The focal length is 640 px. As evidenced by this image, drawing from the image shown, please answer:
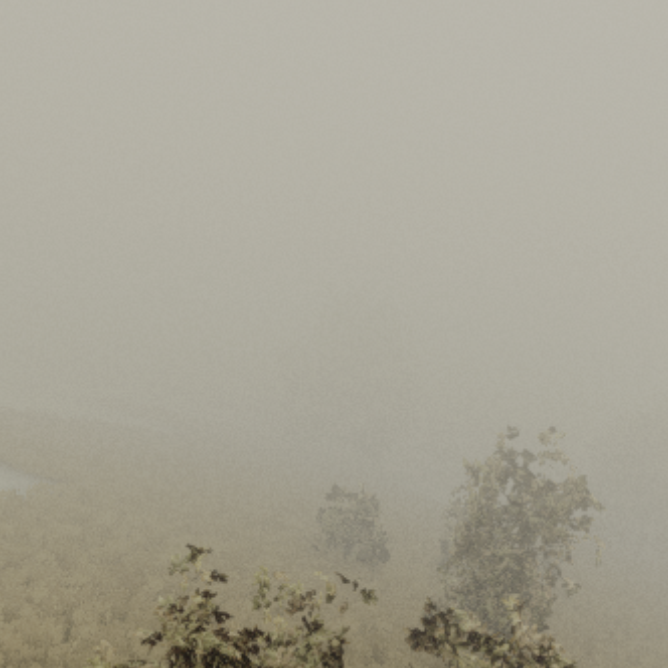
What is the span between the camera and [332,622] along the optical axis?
1740 cm

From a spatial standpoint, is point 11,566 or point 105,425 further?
point 105,425

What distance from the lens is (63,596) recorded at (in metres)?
15.4

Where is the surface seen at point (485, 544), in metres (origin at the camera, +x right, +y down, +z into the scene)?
(4.32, 5.93, 17.27)

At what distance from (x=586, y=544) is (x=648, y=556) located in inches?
369

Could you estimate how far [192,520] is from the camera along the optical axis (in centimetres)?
2585

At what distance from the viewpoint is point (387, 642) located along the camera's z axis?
54.3ft

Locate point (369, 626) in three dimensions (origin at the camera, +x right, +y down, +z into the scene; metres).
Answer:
(1.15, 8.53, 18.40)

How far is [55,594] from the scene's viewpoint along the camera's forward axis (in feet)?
49.5

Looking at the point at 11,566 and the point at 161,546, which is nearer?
the point at 11,566

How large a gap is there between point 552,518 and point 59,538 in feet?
42.5

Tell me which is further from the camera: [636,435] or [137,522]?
[636,435]

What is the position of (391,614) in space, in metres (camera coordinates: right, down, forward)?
(1.96, 8.97, 20.09)

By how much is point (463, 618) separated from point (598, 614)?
68.9ft

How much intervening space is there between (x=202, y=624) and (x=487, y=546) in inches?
443

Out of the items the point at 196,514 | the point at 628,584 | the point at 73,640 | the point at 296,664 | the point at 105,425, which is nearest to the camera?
the point at 296,664

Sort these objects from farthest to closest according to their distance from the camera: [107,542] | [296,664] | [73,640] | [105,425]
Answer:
[105,425] > [107,542] > [73,640] > [296,664]

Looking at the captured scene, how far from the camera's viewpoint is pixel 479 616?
1584 cm

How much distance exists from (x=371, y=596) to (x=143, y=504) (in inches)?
777
